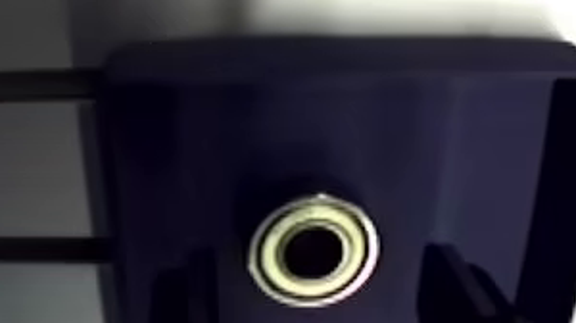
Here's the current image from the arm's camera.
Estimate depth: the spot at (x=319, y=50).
approximately 17.3 centimeters
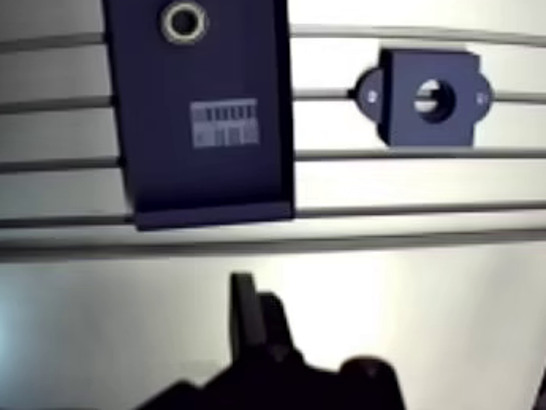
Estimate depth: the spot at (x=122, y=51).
approximately 43.3 centimeters
